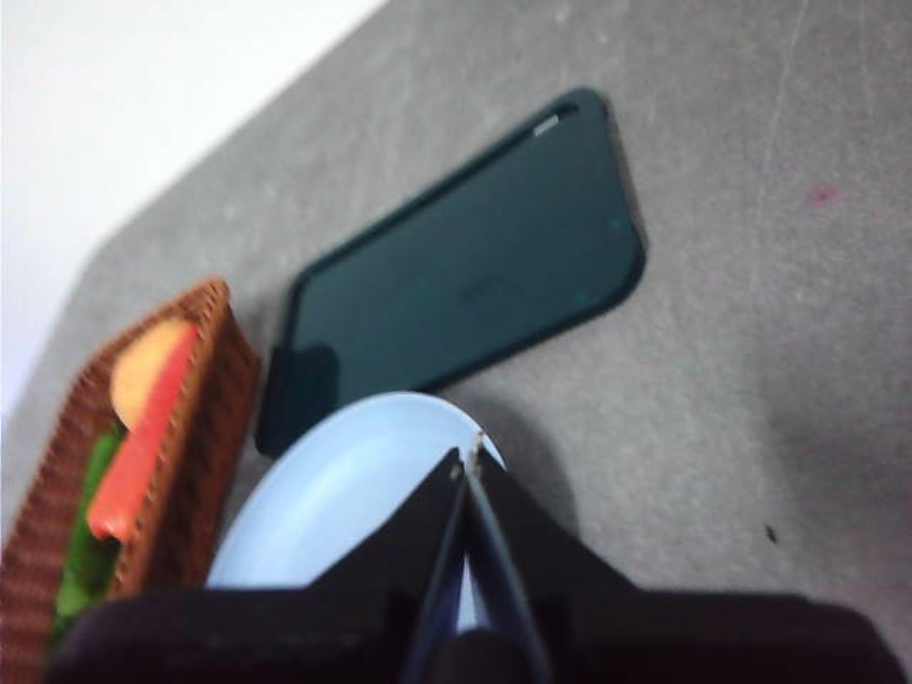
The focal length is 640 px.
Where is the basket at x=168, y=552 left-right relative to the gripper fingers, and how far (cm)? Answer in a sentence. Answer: Taken left-right from the claw, the basket at x=168, y=552 is located 16.2 cm left.
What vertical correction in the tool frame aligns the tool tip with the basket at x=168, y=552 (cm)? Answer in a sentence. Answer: The TCP, moving up or down in the gripper frame to center on the basket at x=168, y=552, needs to go 16.2 cm down.
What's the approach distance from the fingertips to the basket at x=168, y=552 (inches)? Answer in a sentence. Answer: The gripper's remaining advance to be level with the basket at x=168, y=552 is 7.1 in.
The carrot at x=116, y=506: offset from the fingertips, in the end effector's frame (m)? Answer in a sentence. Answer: Measured from the fingertips in the gripper's frame, the carrot at x=116, y=506 lies 0.190 m left, 0.137 m down and 0.188 m forward.
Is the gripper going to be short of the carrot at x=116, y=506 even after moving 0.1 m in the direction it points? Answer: Yes.
